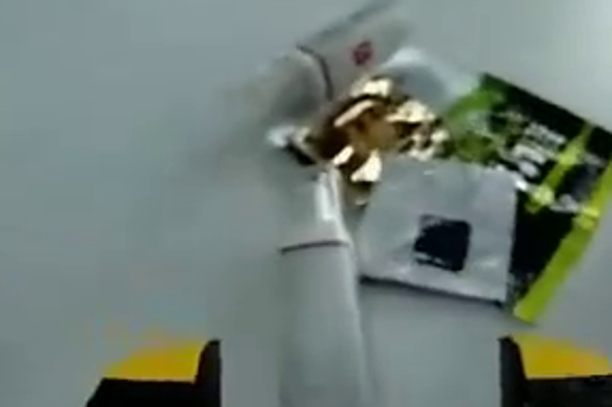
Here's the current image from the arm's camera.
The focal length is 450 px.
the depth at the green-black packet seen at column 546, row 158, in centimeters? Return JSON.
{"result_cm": 20.7}
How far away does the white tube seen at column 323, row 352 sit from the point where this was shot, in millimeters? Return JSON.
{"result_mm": 136}
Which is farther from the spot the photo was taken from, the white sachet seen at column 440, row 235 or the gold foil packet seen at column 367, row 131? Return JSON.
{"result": "gold foil packet"}
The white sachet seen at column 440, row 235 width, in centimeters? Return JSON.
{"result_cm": 6.4}
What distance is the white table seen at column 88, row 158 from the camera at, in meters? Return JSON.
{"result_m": 0.254}
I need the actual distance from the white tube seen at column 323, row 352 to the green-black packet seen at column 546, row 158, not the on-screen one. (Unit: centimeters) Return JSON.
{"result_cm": 14.2}
